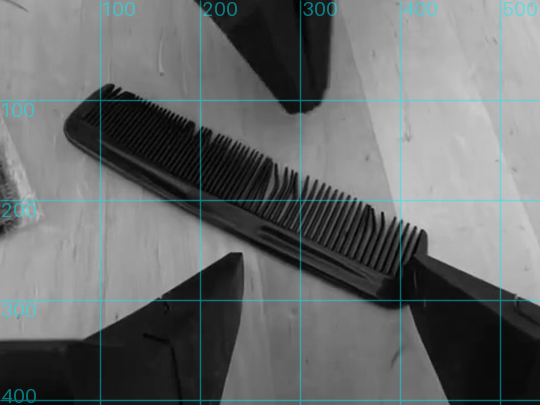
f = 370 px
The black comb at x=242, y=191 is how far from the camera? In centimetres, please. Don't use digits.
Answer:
Twelve centimetres
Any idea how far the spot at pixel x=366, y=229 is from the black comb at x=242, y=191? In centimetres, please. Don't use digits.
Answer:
Four centimetres
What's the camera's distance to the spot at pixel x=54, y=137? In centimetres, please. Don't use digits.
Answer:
Thirteen centimetres
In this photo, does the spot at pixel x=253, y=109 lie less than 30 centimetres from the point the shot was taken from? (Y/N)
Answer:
Y
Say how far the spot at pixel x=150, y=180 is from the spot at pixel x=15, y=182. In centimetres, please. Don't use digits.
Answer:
Four centimetres
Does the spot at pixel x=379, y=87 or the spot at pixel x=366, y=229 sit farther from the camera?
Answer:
The spot at pixel x=379, y=87
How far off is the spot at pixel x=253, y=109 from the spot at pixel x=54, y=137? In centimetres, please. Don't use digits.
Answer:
Seven centimetres
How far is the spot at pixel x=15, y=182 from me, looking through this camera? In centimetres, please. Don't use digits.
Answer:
Twelve centimetres
